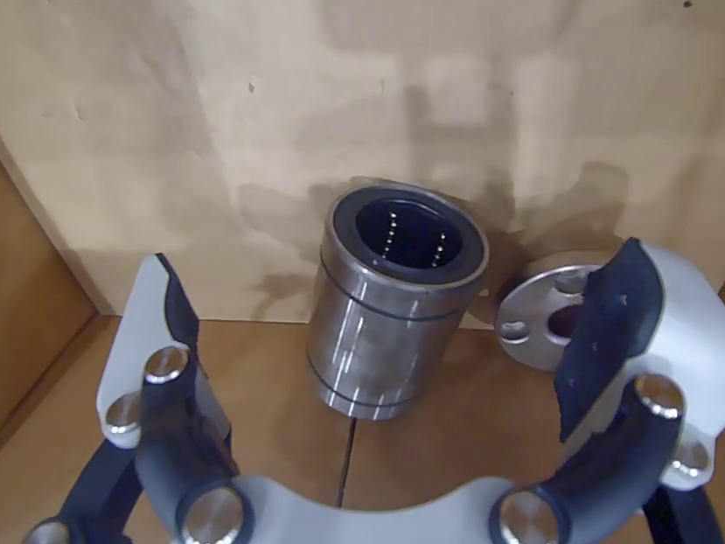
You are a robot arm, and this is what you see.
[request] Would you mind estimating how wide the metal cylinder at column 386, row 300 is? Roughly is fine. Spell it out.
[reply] four centimetres
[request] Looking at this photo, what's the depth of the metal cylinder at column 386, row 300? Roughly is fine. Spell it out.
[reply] eleven centimetres
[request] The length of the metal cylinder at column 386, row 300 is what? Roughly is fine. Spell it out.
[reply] eight centimetres
